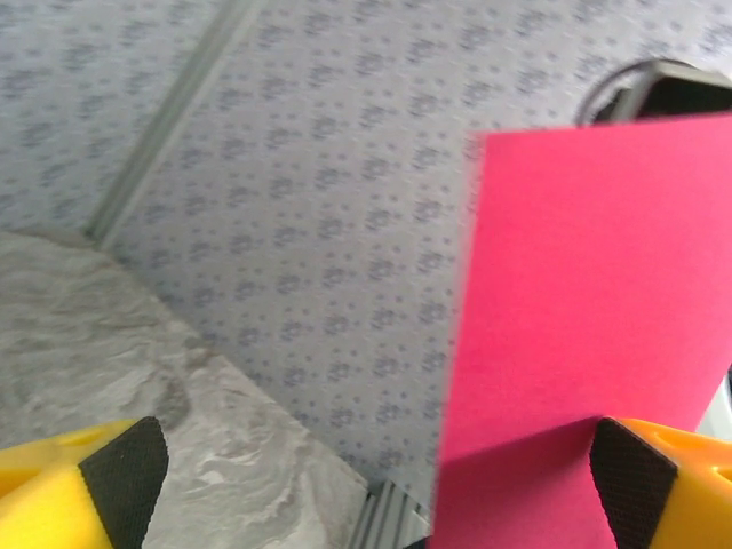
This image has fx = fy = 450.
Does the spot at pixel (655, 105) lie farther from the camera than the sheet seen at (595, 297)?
yes
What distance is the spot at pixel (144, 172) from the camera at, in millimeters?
about 847 millimeters
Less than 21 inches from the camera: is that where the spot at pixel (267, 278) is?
no
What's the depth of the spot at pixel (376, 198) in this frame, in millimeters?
about 776 millimeters
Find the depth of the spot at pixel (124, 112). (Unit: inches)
about 29.5 inches
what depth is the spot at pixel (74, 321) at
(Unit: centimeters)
about 63.0 centimeters
